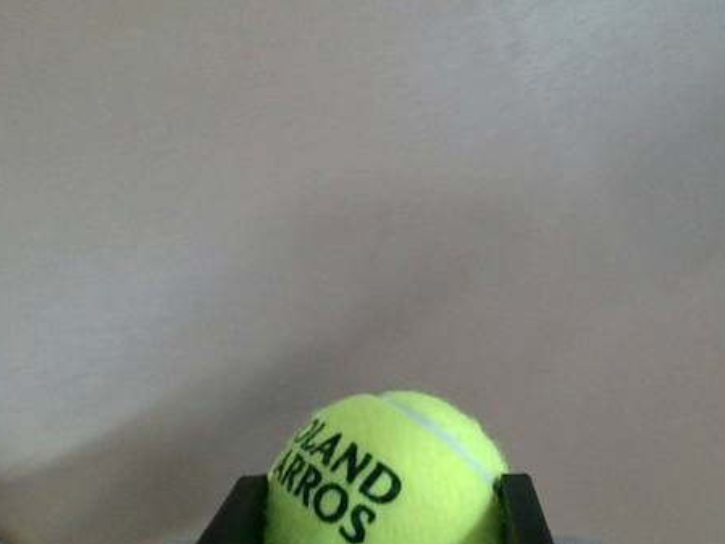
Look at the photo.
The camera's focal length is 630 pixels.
<question>Let me know whether the ball at (381,530) is farther from the camera than 0.32m.</question>
<answer>no</answer>
<question>Not the pixel distance, the real one: how far is point (559,144) from the ball at (381,530) in meters?</question>
<answer>Estimated: 0.231m.</answer>
<question>From point (533,462), how far is point (134,147) in meters?</question>
<answer>Straight line: 0.277m.</answer>
